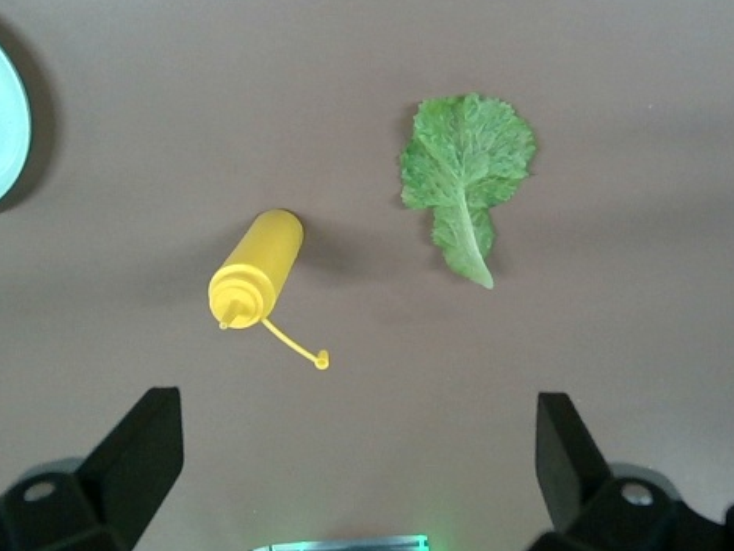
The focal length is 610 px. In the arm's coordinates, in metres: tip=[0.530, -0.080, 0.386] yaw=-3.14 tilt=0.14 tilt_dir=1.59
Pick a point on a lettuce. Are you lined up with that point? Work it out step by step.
Lettuce: pixel (464, 169)
Spot straight below the gripper: (386, 144)
Gap right in the image ≈ 0.067 m
Gap up in the image ≈ -0.019 m
Image right, in the arm's axes = (cos(yaw), sin(yaw)) = (cos(-3.14), sin(-3.14)) = (-1.000, -0.002)
Image up, in the arm's axes = (-sin(yaw), cos(yaw)) = (0.002, -1.000)
Move = gap right · image right + gap up · image up = 0.067 · (-1.000, -0.002) + (-0.019) · (0.002, -1.000) = (-0.067, 0.019) m
New position = tip + move = (0.530, -0.080) + (-0.067, 0.019) = (0.463, -0.061) m
Distance to move = √((-0.067)² + 0.019²) = 0.070 m
Lined up (within 0.02 m)? 0.070 ≥ 0.02, so no
